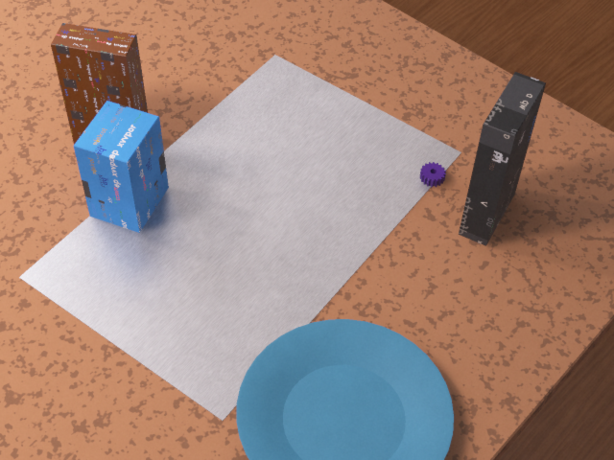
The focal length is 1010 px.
Tell me how much more distant pixel (153, 54) is than the plate seen at (343, 397). Tell me briefly.
Answer: Relative to the plate seen at (343, 397), pixel (153, 54) is further back by 1.0 feet.
Tell me how much more distant pixel (177, 127) is than the box seen at (122, 166). Tell me briefly.
Answer: Relative to the box seen at (122, 166), pixel (177, 127) is further back by 0.6 feet.
Tell me how much more distant pixel (471, 10) is than pixel (484, 89). Tell me briefly.
Answer: Relative to pixel (484, 89), pixel (471, 10) is further back by 4.2 feet.
Please tell me the depth of the gear seen at (433, 174) as seen from the camera. Tell me briefly.
Answer: The gear seen at (433, 174) sits 3.9 feet from the camera.
Measure how far the plate seen at (343, 397) and pixel (153, 54) are from each other. Tell me briefly.
Answer: The actual distance between the plate seen at (343, 397) and pixel (153, 54) is close to 1.9 feet.
Is it pixel (118, 103) or pixel (309, 421) that's farther from the camera? Tell me briefly.
Answer: Out of pixel (118, 103) and pixel (309, 421), the one further from the camera is pixel (118, 103).
